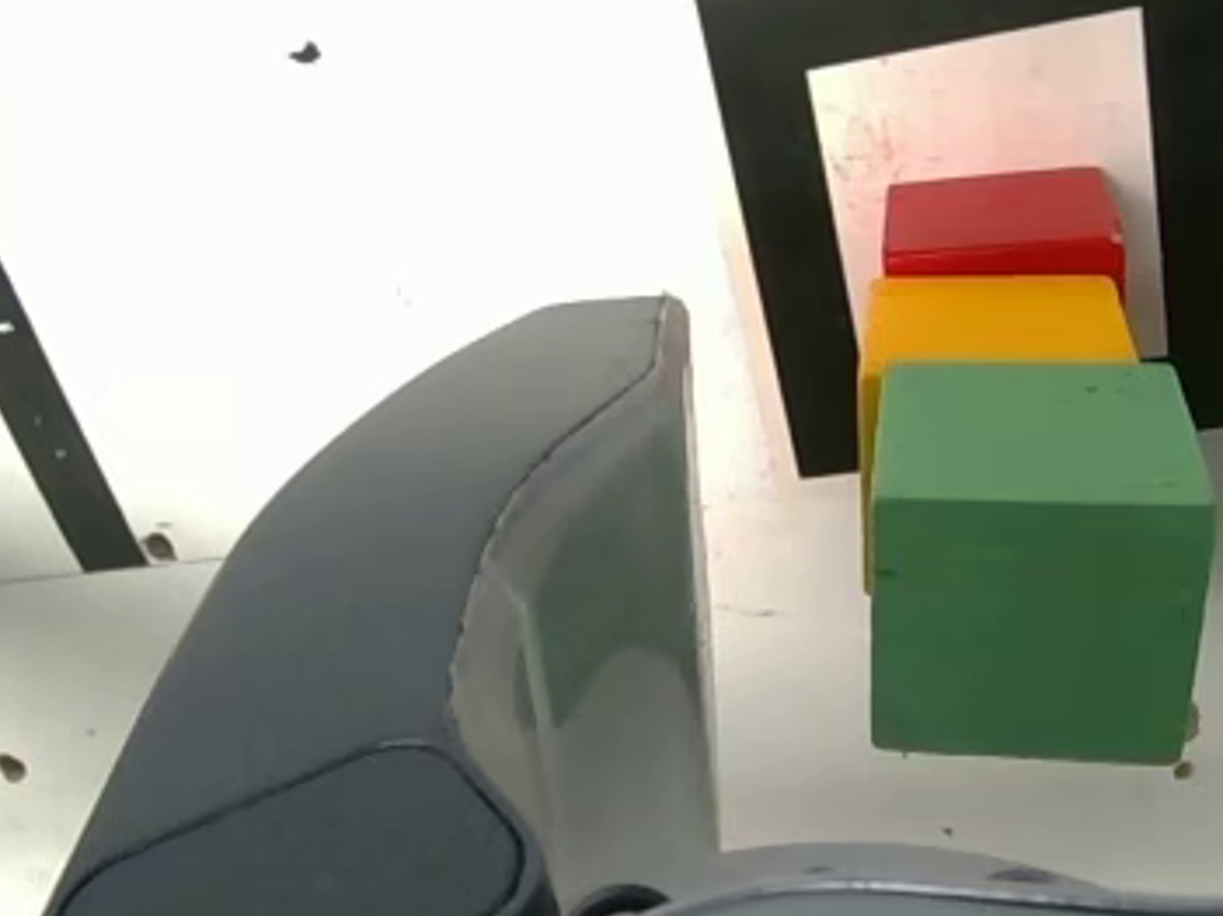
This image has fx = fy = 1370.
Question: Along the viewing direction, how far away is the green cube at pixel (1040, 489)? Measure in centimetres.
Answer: I'd estimate 16.5 centimetres.

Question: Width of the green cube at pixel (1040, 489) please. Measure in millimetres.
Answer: Something like 40 millimetres.

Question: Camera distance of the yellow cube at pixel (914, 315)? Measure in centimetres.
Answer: Approximately 21.8 centimetres.

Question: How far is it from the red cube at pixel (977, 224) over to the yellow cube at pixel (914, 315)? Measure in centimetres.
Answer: roughly 3.2 centimetres

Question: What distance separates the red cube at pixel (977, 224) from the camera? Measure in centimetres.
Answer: The depth is 24.1 centimetres.

